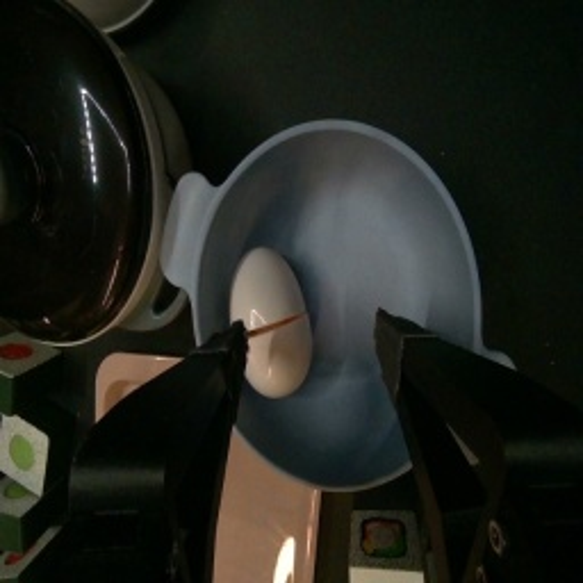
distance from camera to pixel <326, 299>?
21cm
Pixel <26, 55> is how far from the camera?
14cm
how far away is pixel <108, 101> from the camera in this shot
14cm
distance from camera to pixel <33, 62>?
14cm
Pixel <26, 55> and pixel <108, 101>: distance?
3cm
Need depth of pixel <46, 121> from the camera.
14cm
